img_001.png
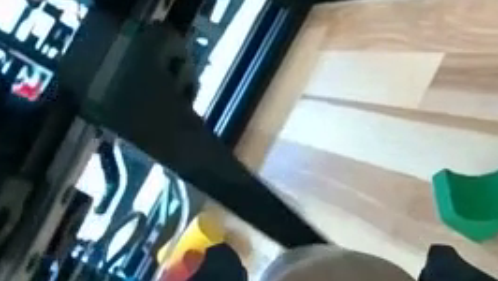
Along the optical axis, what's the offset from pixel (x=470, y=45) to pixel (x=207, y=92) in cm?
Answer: 27.2 centimeters
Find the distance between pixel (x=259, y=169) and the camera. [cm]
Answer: 53.7 centimeters
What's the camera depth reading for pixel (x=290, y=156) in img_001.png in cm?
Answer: 50.1 centimeters
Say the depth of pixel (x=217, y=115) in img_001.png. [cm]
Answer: 62.3 centimeters
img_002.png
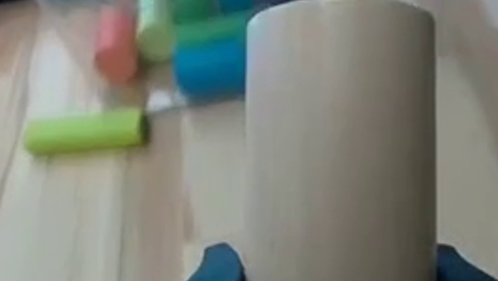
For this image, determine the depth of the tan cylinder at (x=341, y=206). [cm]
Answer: 8.4 centimeters
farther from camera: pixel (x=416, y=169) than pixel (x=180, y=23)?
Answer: no
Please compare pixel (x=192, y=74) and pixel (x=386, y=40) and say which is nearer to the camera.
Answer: pixel (x=386, y=40)
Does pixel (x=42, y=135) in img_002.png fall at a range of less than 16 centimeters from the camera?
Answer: no
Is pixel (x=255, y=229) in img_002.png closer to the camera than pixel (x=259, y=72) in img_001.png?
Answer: yes
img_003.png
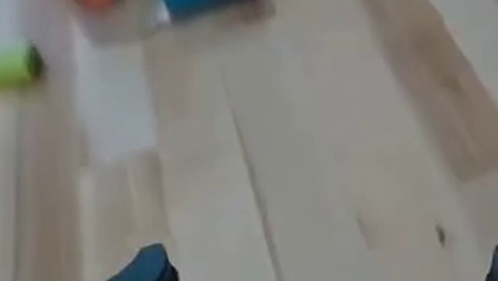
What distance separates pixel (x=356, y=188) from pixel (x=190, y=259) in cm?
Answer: 8.7 centimeters
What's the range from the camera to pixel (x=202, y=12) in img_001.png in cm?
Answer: 19.6 centimeters
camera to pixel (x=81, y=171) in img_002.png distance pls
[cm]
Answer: 38.2 centimeters
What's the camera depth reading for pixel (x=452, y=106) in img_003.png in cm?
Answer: 31.6 centimeters
